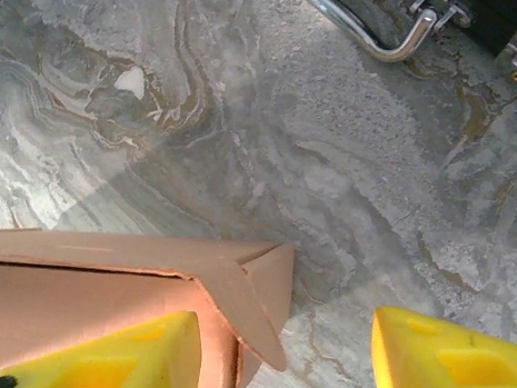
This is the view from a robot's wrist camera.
the paper box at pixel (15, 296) side relative to gripper (left/right):
Left
